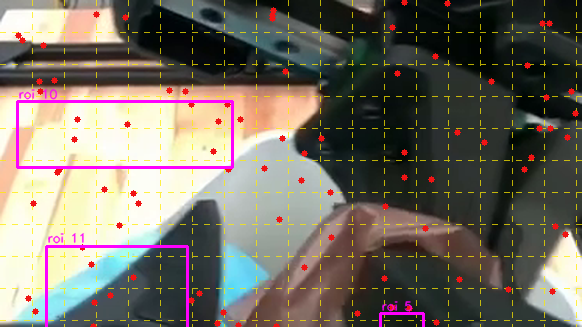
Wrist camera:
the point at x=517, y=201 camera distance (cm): 11.9
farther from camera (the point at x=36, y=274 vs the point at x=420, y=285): point at x=36, y=274
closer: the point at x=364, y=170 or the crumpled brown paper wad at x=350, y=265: crumpled brown paper wad at x=350, y=265
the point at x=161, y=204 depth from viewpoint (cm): 58.1
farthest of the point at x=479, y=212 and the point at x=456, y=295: point at x=479, y=212
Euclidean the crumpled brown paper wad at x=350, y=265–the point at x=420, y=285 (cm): 2.0
